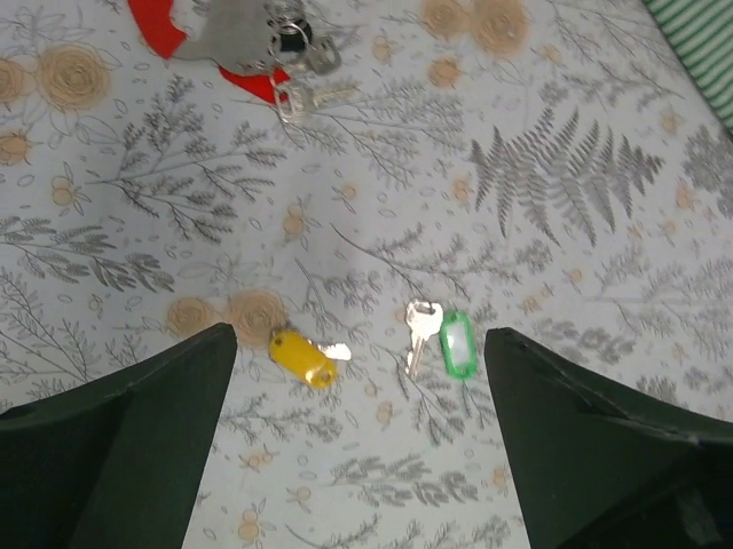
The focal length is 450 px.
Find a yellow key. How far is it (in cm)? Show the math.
Location: (291, 349)
Endpoints: (271, 337), (334, 380)
Apparent size = sqrt((334 - 271)^2 + (380 - 337)^2) = 76 px
True size: about 5.0 cm
Depth = focal length * true size / apparent size = 450 * 5.0 / 76 = 29.6 cm
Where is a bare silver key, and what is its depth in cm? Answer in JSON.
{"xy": [424, 315], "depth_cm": 30.6}
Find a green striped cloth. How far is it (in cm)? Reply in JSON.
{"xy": [695, 25], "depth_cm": 33.0}
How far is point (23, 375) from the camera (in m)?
0.26
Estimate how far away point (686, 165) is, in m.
0.34
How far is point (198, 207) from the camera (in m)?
0.28
